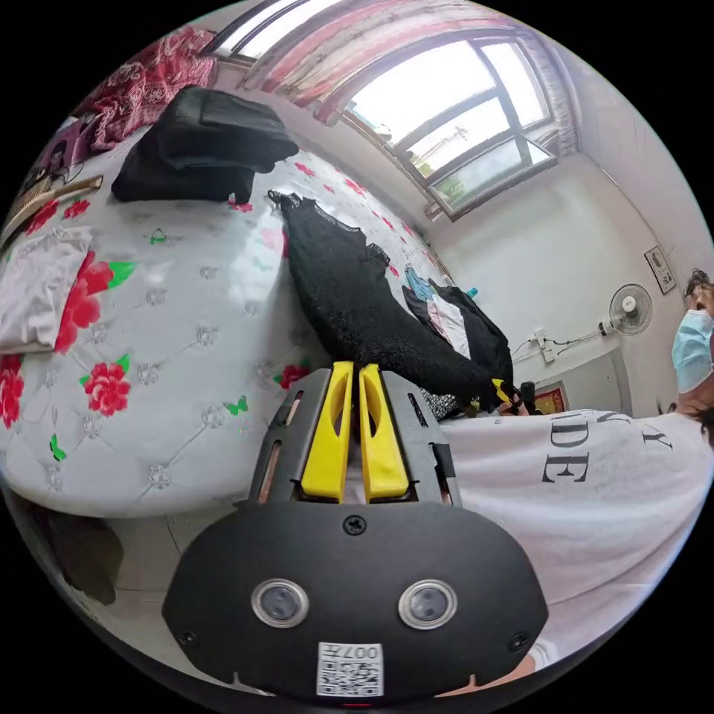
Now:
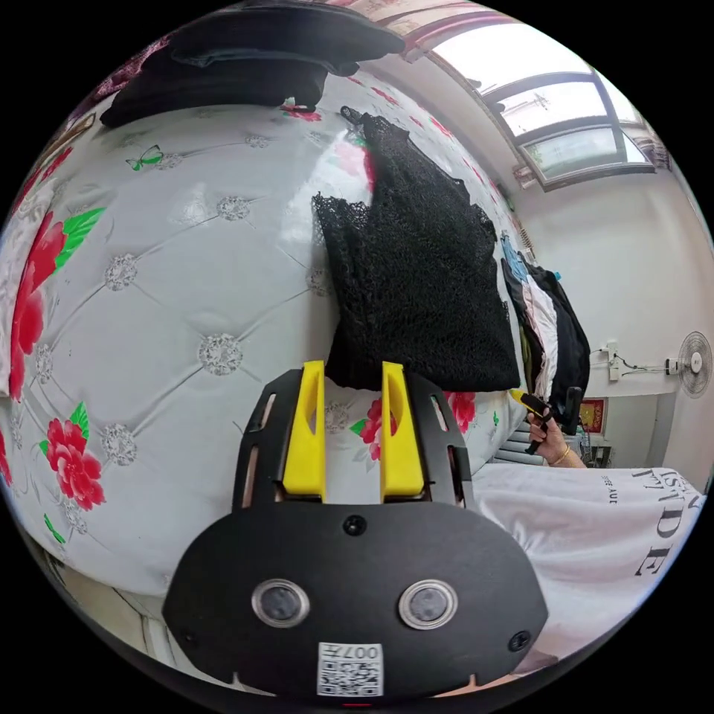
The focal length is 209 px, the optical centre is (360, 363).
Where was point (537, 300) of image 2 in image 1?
[442, 311]
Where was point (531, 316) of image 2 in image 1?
[437, 324]
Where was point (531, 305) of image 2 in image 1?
[436, 316]
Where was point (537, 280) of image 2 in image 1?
[443, 296]
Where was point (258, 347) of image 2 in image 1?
[223, 335]
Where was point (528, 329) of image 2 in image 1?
[435, 334]
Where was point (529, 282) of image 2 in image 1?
[434, 299]
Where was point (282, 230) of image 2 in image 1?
[233, 283]
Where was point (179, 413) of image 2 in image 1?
[184, 360]
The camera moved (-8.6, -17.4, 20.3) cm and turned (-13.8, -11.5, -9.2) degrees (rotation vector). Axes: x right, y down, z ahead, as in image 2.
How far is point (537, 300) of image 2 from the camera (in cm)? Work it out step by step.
In image 1: (442, 311)
Lens distortion: too large to triangulate
Estimated depth ≈ 79.1 cm
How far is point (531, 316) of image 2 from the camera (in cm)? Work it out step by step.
In image 1: (437, 324)
Lens distortion: too large to triangulate
Estimated depth ≈ 76.6 cm
